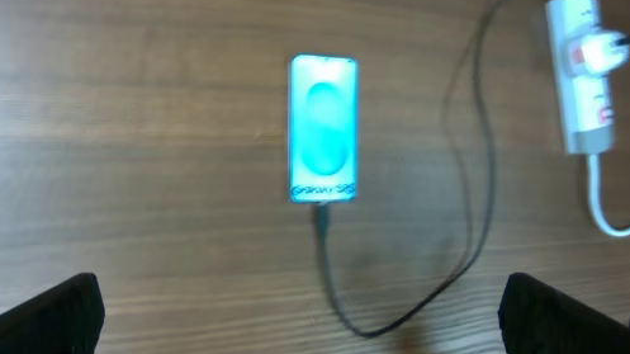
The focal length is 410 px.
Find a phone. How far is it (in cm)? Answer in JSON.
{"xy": [322, 112], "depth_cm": 41.5}
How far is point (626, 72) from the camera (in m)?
0.580
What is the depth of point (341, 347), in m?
0.427
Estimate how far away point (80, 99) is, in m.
0.350
